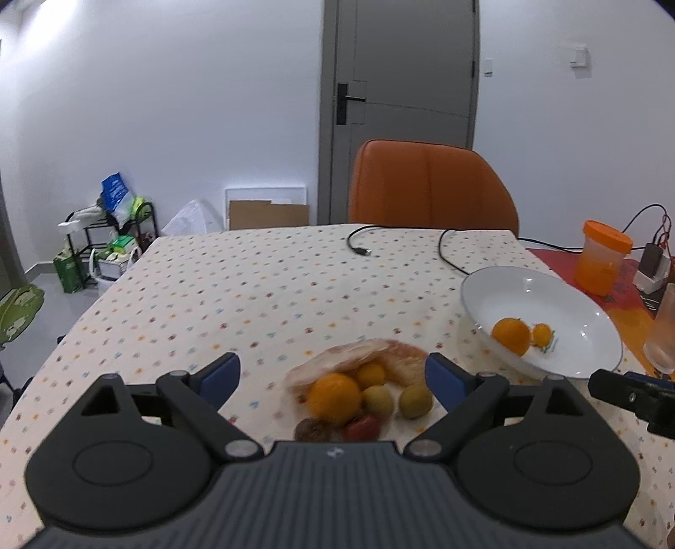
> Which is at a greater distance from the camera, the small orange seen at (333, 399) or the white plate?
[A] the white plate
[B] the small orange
A
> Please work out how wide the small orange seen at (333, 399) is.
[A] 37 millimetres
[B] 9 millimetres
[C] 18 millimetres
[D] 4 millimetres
A
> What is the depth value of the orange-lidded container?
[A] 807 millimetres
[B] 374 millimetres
B
